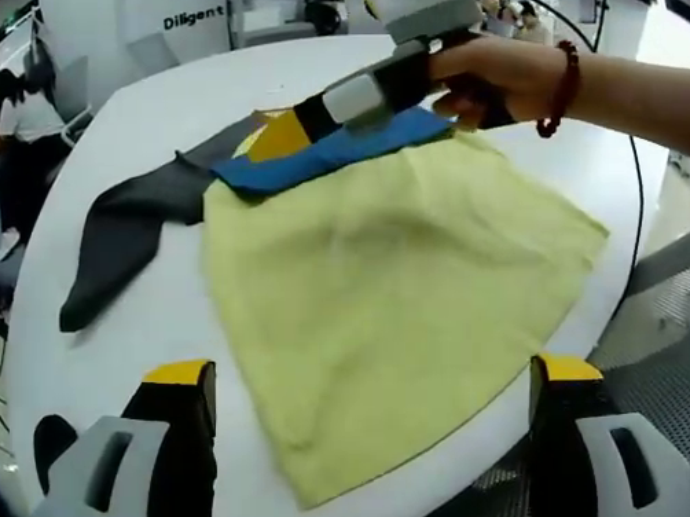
Let me know the depth of the surface at (x=157, y=312).
[1] 5.2 cm
[2] 18.9 cm
[3] 9.9 cm

[2] 18.9 cm

how far between the surface at (x=450, y=388) and the gray sleeve located at (x=129, y=241)
[1] 20.0 cm
[2] 13.5 cm
[3] 29.5 cm

[3] 29.5 cm

camera to the surface at (x=426, y=366) distance pls
[1] 16.7 cm
[2] 25.9 cm

[1] 16.7 cm

Work out which of the gray sleeve located at (x=129, y=241) and the white table located at (x=129, y=123) is closer to the camera.
[1] the white table
[2] the gray sleeve

[2] the gray sleeve

Let me check the distance from the garment located at (x=389, y=289) to the white table located at (x=129, y=123).
[1] 23.1 cm
[2] 14.2 cm
[3] 61.0 cm
[4] 37.5 cm

[3] 61.0 cm

Please determine whether the surface at (x=374, y=278) is closer to the camera than the surface at (x=450, y=388).
[1] Yes
[2] No

[2] No

